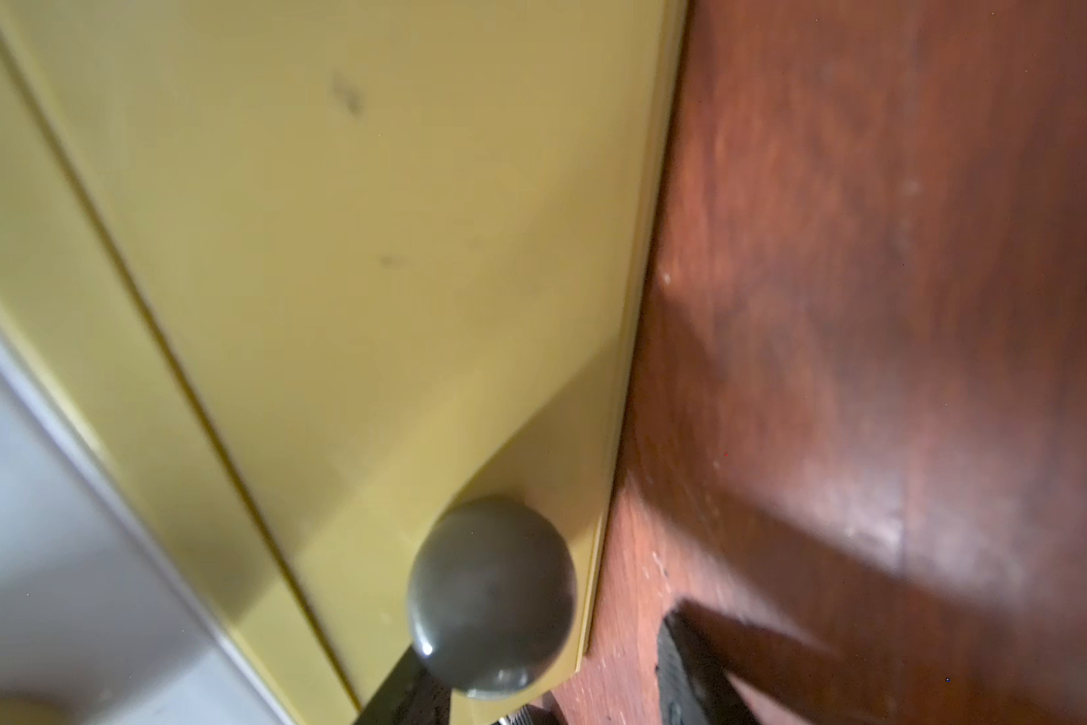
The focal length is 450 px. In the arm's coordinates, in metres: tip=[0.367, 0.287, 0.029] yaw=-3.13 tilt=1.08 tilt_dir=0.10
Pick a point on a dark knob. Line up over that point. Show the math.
Dark knob: at (492, 595)
Spot straight below the gripper: (638, 603)
Error right in the picture: about 0.006 m (measured parallel to the ground, though from here the point appears left of the landing spot)
Error up in the picture: about 0.033 m
Picture right, in the arm's axes = (cos(yaw), sin(yaw)) = (cos(-3.13), sin(-3.13)) = (-1.000, -0.012)
Picture up, in the arm's axes = (-sin(yaw), cos(yaw)) = (0.012, -1.000)
Move = error right * picture right + error up * picture up = 0.006 * (-1.000, -0.012) + 0.033 * (0.012, -1.000) = (-0.006, -0.033) m
Goal = tip + move = (0.367, 0.287) + (-0.006, -0.033) = (0.361, 0.254) m
Distance to move = sqrt((-0.006)^2 + (-0.033)^2) = 0.034 m
Already lined up (within 0.02 m)? 0.034 >= 0.02, so no
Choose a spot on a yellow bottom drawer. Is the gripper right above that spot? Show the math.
Yellow bottom drawer: at (357, 240)
Spot straight below the gripper: (638, 603)
Error right in the picture: about -0.007 m
Error up in the picture: about 0.080 m
Picture right, in the arm's axes = (cos(yaw), sin(yaw)) = (cos(-3.13), sin(-3.13)) = (-1.000, -0.012)
Picture up, in the arm's axes = (-sin(yaw), cos(yaw)) = (0.012, -1.000)
Move = error right * picture right + error up * picture up = -0.007 * (-1.000, -0.012) + 0.080 * (0.012, -1.000) = (0.008, -0.080) m
Goal = tip + move = (0.367, 0.287) + (0.008, -0.080) = (0.375, 0.207) m
Distance to move = sqrt(0.008^2 + (-0.080)^2) = 0.080 m
Lined up (within 0.02 m)? 0.080 >= 0.02, so no
